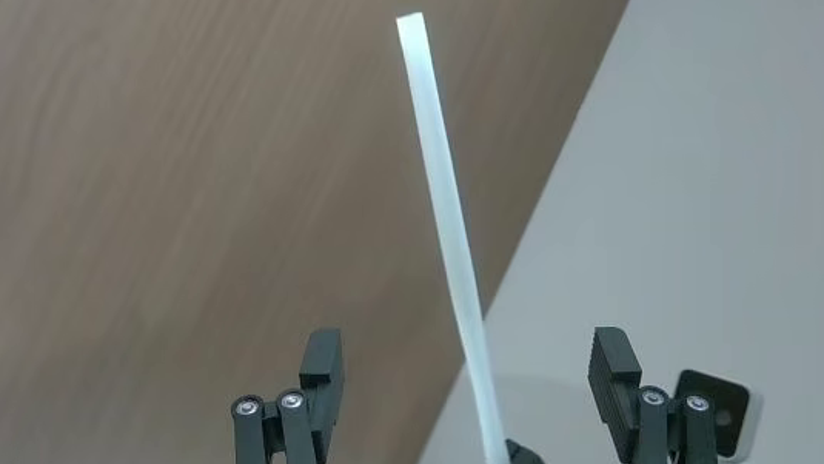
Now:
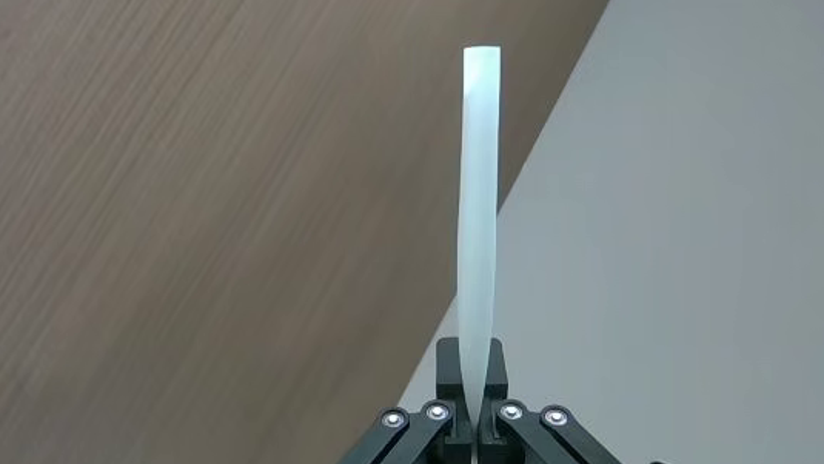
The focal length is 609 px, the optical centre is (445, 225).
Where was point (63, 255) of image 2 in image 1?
[160, 213]
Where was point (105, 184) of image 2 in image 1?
[188, 151]
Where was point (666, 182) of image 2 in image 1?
[721, 119]
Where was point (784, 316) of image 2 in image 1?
out of view
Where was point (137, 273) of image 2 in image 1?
[221, 228]
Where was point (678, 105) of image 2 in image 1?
[731, 39]
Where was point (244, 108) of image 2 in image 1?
[298, 77]
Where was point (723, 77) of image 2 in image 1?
[778, 6]
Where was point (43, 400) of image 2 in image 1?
[156, 337]
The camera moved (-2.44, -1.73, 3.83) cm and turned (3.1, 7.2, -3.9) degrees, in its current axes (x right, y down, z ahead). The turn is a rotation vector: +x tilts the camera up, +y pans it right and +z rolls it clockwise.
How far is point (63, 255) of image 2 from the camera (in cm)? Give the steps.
Same point in image 1: (160, 213)
Lens distortion: small
With the camera's turn undone = (160, 213) rotated by (-3.1, -7.2, 3.9) degrees = (61, 223)
Parallax in y = 223 − 255 = -32 px
Pixels from centre = 223 − 225 = -2 px
Depth = (focal length × move down − pixels from centre × move ahead) ÷ parallax = (609 × (-1.73) − (-2) × 3.83) ÷ (-32) = (-1053.57 − (-7.66)) ÷ (-32) = -1045.91 ÷ (-32) = 32.7 cm
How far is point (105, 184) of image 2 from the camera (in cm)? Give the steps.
Same point in image 1: (188, 151)
Lens distortion: small
With the camera's turn undone = (188, 151) rotated by (-3.1, -7.2, 3.9) degrees = (99, 160)
Parallax in y = 160 − 184 = -24 px
Pixels from centre = 160 − 225 = -65 px
Depth = (focal length × move down − pixels from centre × move ahead) ÷ parallax = (609 × (-1.73) − (-65) × 3.83) ÷ (-24) = (-1053.57 − (-248.95)) ÷ (-24) = -804.62 ÷ (-24) = 33.5 cm
